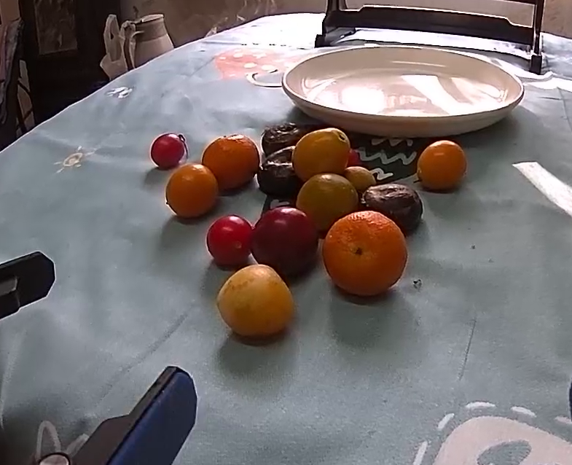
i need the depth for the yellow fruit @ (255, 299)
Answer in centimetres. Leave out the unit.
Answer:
21.3
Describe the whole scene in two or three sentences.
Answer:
A group of round fruits in orange, yellow, red and dark purple, along with some dark wrinkled items, sits on a table covered with a pale blue patterned cloth. Behind them is a shallow white oval dish, with a dark frame-like object at the back of the table. Parts of a dark gripper show at the left and bottom edges, and a light-coloured jug stands in the background.
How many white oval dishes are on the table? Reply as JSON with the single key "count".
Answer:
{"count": 1}
